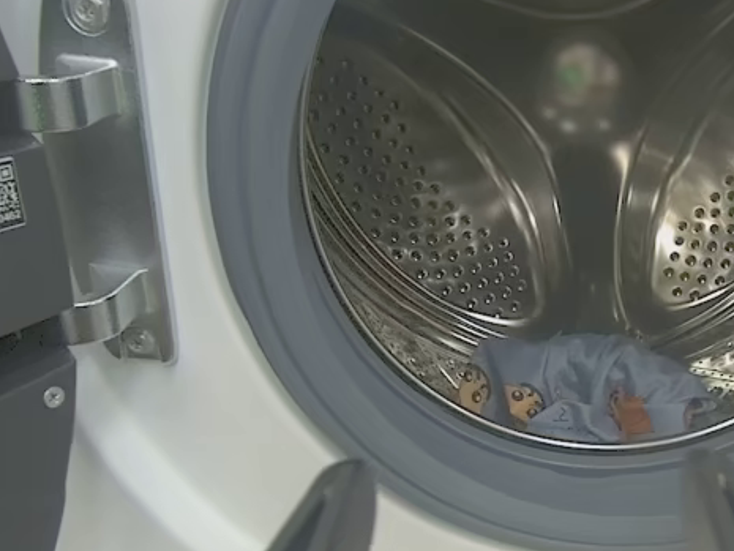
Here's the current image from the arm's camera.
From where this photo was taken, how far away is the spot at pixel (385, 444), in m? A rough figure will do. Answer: Roughly 0.33 metres.
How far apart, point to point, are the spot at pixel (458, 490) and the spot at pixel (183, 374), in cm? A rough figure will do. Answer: roughly 12 centimetres
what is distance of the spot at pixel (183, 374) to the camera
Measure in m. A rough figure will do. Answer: I'd estimate 0.33 metres.
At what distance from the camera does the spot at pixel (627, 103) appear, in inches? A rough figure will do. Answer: It's 22 inches away.
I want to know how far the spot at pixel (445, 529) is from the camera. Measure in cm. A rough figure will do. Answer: The camera is 35 centimetres from the spot at pixel (445, 529).
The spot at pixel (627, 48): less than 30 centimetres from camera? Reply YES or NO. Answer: NO
